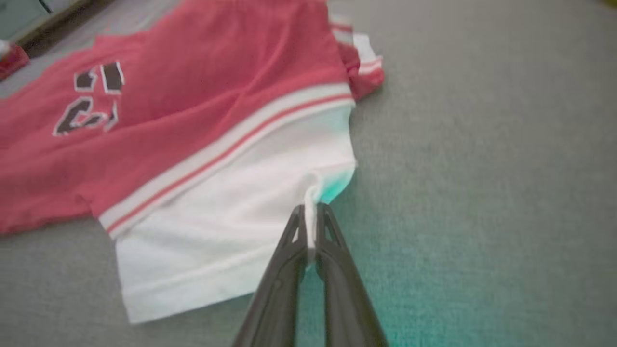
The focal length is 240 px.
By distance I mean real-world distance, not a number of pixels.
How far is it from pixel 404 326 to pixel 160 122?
0.170 metres

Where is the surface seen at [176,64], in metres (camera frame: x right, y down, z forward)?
(-0.080, -0.078, 0.142)

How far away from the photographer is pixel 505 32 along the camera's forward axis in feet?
0.648

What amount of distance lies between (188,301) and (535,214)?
0.177 meters

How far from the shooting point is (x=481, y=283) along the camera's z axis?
0.104 m

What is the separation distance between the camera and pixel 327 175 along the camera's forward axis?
0.128m

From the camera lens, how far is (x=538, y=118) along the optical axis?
0.142 meters

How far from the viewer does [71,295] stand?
0.126 m

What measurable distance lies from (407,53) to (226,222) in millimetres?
189

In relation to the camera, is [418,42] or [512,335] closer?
[512,335]

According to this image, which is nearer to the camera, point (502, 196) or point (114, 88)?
point (502, 196)

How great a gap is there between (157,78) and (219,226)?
0.329 ft

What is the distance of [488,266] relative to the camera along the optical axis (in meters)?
0.107

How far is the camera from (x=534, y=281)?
102mm

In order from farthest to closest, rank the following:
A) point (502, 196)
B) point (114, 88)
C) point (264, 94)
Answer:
1. point (114, 88)
2. point (264, 94)
3. point (502, 196)

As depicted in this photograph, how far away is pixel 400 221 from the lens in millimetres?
121

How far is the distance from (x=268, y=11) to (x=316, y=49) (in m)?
0.036

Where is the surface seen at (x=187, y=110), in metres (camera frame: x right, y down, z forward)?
(-0.075, -0.051, 0.146)

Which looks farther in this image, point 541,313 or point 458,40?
point 458,40

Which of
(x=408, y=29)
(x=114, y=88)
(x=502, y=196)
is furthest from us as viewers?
(x=408, y=29)

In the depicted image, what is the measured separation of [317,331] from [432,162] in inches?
4.23

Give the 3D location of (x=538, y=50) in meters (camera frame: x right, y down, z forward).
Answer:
(0.184, -0.115, 0.180)

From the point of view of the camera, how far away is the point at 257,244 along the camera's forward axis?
11.9 cm
